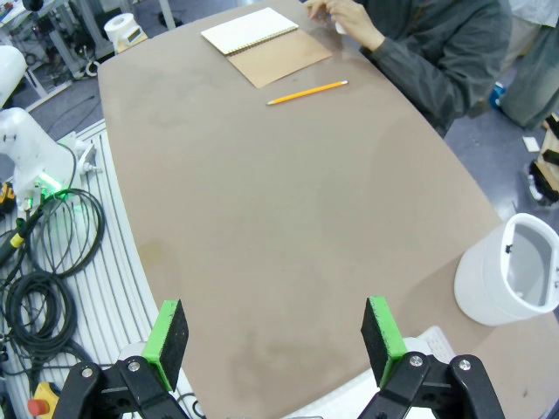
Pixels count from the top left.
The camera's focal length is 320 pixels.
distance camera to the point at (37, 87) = 1.765 m
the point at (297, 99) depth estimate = 0.601 m
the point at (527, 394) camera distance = 0.358 m
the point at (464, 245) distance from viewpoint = 0.472 m
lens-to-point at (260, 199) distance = 0.515 m
